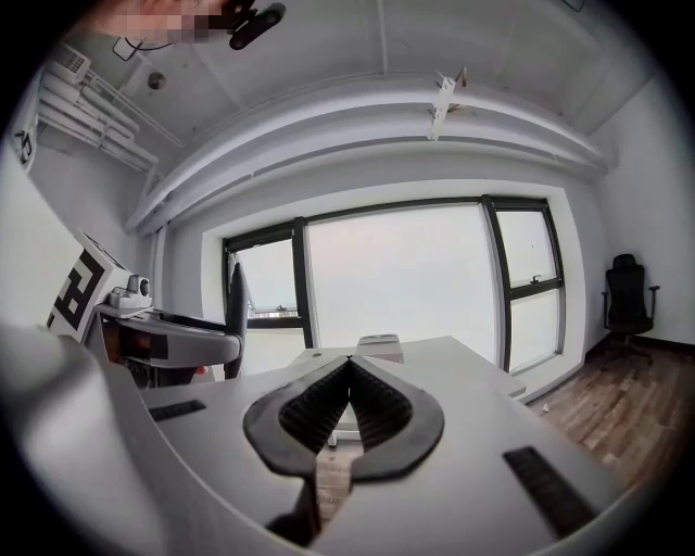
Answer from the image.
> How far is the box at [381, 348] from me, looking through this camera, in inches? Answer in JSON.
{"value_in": 26.1}
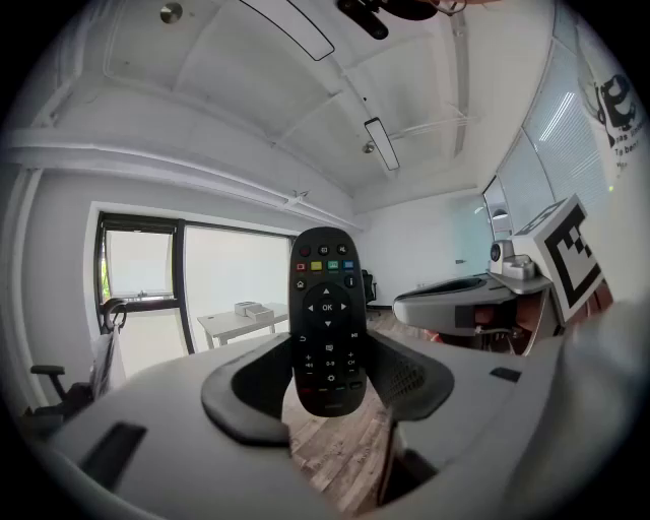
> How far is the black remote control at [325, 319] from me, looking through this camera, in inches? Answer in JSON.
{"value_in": 3.5}
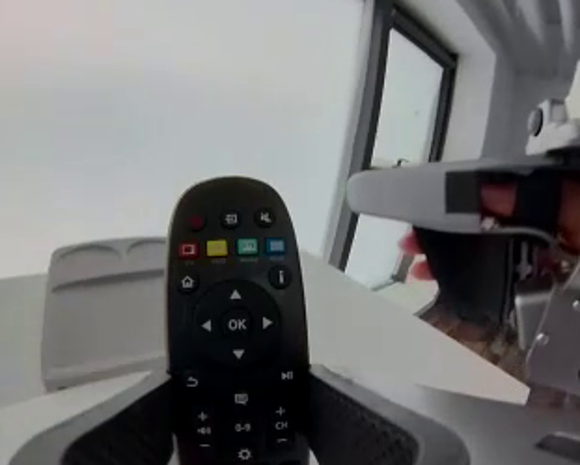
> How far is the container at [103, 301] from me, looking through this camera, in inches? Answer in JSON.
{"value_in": 9.7}
